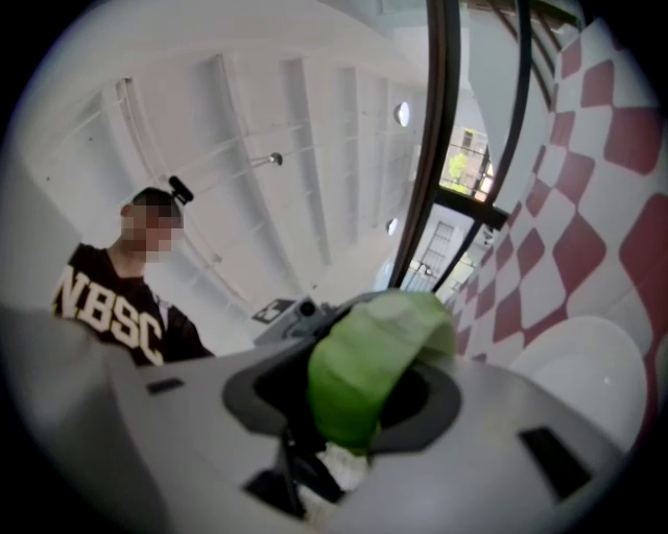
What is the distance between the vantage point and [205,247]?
2.026m

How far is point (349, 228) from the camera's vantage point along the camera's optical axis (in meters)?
5.921

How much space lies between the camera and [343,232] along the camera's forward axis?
18.739ft

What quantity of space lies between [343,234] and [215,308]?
457.6 centimetres

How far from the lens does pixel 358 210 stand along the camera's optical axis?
5.487 metres

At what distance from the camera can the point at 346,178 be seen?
4.493 metres

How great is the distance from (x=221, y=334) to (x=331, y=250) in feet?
13.350

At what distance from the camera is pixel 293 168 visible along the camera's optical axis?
10.027ft

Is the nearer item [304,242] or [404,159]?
[304,242]

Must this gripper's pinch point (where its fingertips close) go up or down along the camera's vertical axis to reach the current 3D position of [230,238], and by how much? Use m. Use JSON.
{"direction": "up", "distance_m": 0.479}

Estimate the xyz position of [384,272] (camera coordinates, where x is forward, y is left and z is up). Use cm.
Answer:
(720.4, -222.0, -51.2)

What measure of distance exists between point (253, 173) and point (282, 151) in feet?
2.914

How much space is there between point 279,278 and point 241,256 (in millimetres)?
1362

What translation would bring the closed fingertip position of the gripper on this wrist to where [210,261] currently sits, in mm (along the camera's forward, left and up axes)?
(2017, 2034, 62)

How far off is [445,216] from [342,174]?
19.639 ft

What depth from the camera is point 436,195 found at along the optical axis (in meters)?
0.440

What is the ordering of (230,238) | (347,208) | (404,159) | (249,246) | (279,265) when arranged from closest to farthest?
1. (230,238)
2. (249,246)
3. (279,265)
4. (347,208)
5. (404,159)

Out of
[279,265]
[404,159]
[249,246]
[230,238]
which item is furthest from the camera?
[404,159]

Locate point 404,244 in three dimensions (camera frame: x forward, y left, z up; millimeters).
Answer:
(658, -295, 76)

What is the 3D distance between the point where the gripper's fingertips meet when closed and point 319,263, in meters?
5.447

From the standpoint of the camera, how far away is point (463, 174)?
550.5cm

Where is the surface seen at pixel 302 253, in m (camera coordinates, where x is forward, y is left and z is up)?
(4.508, 1.028, 0.232)

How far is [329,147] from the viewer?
3405 mm

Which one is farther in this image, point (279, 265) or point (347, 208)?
point (347, 208)

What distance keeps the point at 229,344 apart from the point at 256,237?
275.6 cm

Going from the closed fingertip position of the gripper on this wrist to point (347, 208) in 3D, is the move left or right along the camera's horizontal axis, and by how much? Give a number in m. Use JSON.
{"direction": "right", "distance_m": 0.337}

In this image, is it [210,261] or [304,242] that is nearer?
[210,261]
